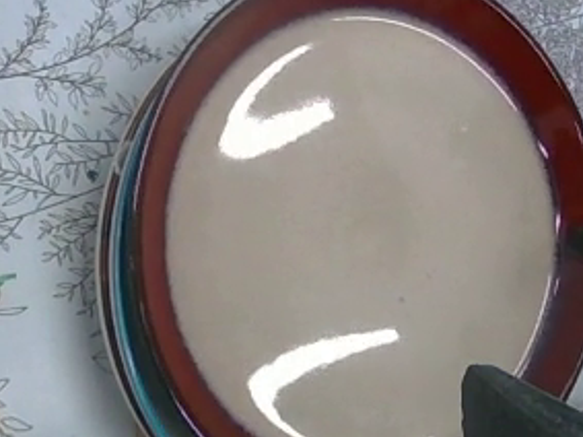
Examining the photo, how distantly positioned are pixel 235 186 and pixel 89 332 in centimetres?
7.2

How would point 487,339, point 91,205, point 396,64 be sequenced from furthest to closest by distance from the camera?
1. point 487,339
2. point 396,64
3. point 91,205

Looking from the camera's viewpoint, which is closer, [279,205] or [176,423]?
[176,423]

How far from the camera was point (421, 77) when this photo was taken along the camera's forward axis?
32.0 centimetres

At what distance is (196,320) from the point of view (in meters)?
0.27

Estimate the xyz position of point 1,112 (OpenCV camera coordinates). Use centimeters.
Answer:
(-9.5, -3.5, 26.2)

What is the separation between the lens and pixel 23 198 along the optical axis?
0.869 ft

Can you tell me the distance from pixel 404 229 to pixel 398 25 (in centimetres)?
7.7

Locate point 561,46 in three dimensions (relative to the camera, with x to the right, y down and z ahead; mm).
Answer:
(148, -94, 466)

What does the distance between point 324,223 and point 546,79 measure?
110 mm

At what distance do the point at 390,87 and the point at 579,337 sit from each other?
0.13m

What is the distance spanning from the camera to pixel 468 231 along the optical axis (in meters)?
0.33

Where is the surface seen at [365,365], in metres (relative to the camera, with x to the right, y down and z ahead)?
(0.028, 0.057, 0.311)

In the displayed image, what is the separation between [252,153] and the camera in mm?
285

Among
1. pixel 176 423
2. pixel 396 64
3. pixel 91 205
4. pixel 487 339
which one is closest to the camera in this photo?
pixel 176 423

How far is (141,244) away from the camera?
0.816 ft

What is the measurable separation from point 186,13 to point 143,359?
0.14 m

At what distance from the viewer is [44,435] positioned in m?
0.26

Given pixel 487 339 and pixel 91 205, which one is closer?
pixel 91 205

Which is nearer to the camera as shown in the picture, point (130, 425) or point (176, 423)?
point (176, 423)

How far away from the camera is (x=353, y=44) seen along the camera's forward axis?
0.30 meters

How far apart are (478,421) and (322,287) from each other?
161 millimetres

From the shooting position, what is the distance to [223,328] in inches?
10.85
